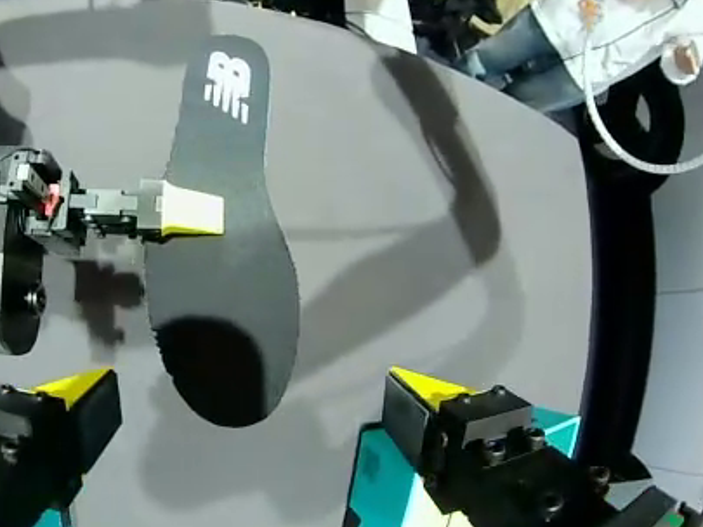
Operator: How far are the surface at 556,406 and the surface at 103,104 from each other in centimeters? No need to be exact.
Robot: 100 cm
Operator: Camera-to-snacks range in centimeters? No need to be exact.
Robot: Not in the image
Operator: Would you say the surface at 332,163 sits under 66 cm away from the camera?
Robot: Yes
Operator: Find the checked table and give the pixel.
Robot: Not found
